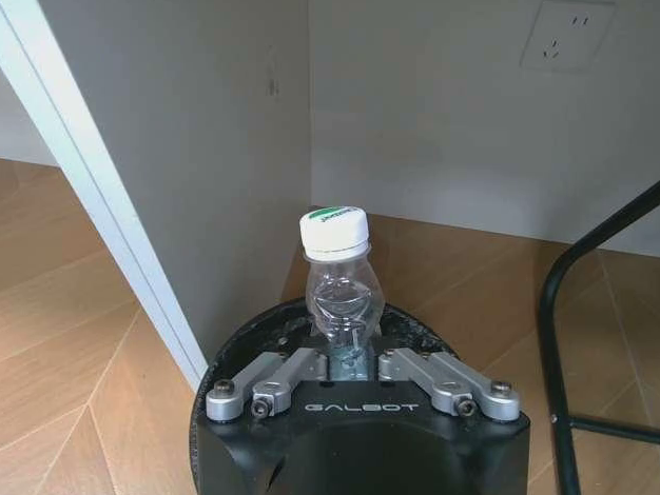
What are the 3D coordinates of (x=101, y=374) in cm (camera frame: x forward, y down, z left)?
(63.1, 19.7, 35.3)

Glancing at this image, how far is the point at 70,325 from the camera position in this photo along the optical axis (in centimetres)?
68.7

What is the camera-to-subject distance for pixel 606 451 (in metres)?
0.584

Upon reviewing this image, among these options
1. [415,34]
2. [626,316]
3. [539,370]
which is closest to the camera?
[415,34]

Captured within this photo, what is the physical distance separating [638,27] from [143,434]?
33.99 inches

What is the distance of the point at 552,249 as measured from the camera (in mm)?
830

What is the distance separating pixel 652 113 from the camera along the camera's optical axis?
0.615m

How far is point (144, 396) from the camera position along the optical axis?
24.04 inches

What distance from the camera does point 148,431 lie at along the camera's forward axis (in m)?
0.578

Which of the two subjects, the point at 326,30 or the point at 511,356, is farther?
the point at 511,356

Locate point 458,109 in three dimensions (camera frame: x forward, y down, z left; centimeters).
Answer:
(66.8, -22.4, -20.7)

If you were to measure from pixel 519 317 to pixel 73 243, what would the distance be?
862 mm

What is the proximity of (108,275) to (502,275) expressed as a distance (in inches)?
29.11

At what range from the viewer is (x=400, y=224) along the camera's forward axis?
860 mm

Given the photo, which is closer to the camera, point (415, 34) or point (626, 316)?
point (415, 34)

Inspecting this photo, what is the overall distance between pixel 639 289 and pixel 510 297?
0.838 ft

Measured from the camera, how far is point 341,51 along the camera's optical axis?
63.4 centimetres
